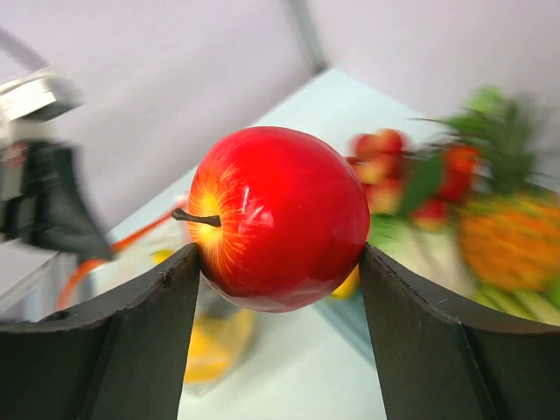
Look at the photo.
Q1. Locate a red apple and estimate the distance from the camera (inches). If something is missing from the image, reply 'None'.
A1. (280, 213), 4.5 inches

